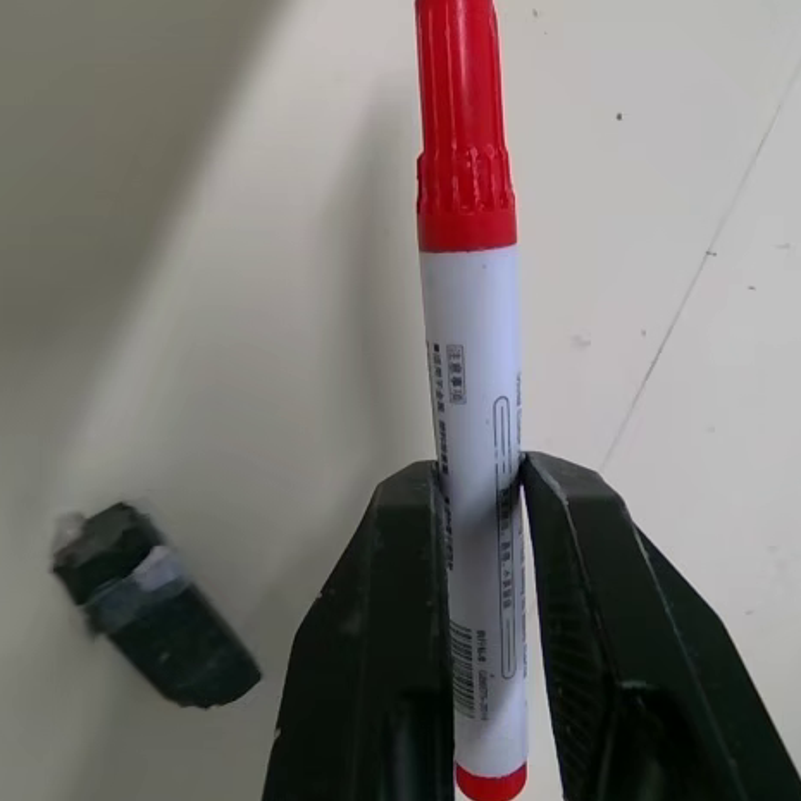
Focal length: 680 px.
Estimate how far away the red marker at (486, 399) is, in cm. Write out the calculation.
Real size: about 1.2 cm
Opposite edges: (431, 401), (520, 398)
Size in the image = sqrt((520 - 431)^2 + (401 - 398)^2) = 89 px
Distance = focal length * real size / size in the image = 680 * 1.2 / 89 = 9.2 cm
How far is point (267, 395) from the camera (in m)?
0.114
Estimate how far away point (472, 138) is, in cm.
8.1
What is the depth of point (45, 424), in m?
0.100
